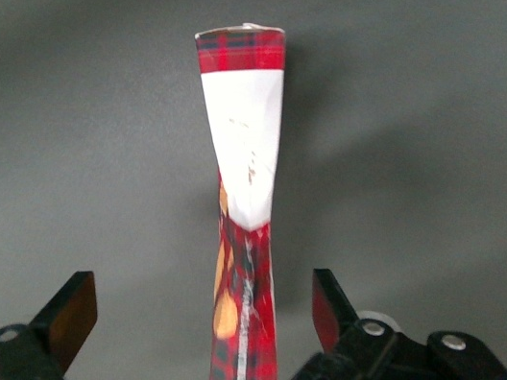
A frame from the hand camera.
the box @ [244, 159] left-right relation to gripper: Right.
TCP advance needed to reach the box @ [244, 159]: 2.2 centimetres.
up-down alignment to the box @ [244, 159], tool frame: Up: 4.7 centimetres.
